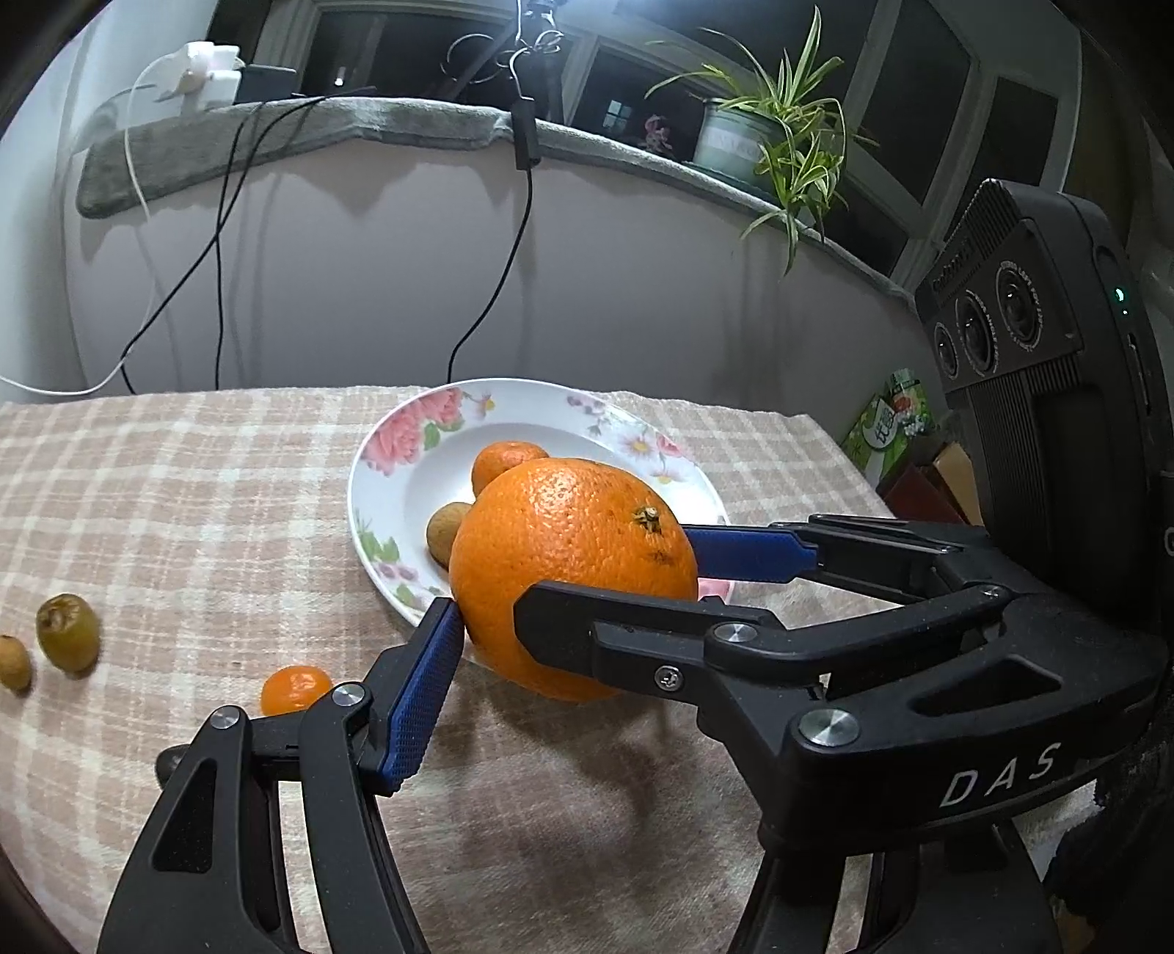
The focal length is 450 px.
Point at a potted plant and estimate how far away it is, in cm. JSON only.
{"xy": [768, 137], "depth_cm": 37.4}
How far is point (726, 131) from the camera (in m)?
0.40
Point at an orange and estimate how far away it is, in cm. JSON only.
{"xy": [503, 455], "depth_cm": 20.0}
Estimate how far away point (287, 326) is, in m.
0.35
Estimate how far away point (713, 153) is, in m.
0.42
